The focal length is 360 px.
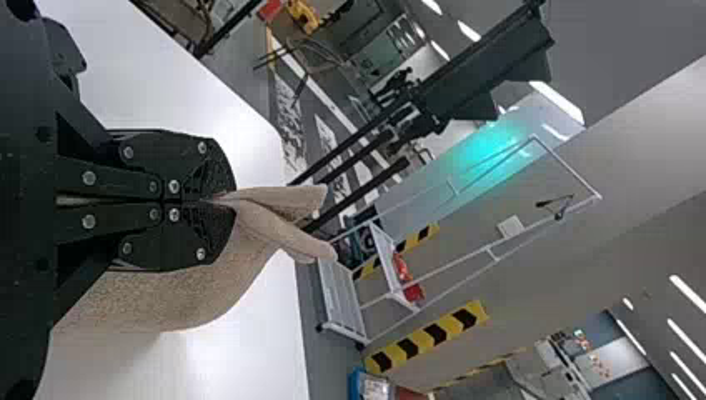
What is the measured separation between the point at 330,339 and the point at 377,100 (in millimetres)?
5015

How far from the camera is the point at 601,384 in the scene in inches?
416.86

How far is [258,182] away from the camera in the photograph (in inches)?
26.30

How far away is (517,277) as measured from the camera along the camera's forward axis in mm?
1944

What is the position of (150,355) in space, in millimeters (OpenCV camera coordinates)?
(-191, 145, 329)

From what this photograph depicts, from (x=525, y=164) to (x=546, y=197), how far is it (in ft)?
1.109

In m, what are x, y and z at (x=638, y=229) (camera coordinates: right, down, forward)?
(1.363, 0.149, 1.742)

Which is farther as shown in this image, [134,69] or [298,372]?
[134,69]

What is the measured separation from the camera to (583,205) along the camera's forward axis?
1.723m

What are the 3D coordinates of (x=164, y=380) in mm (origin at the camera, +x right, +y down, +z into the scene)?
(-177, 166, 325)

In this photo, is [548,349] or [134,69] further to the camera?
[548,349]

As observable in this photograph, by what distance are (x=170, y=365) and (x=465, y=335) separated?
2035mm

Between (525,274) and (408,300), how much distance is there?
643mm

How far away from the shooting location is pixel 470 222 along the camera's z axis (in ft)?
7.499

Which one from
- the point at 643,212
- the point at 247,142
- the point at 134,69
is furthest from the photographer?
the point at 643,212

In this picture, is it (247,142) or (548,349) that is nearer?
(247,142)

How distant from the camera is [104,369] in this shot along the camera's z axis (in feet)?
0.960

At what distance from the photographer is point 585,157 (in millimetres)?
2052

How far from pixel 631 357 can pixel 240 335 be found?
13.775 m

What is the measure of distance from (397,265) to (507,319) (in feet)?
2.281

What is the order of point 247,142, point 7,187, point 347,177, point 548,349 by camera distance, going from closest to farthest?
point 7,187 < point 247,142 < point 347,177 < point 548,349

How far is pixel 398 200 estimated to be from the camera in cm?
277.9

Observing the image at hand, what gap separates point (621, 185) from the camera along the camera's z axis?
185.1 centimetres
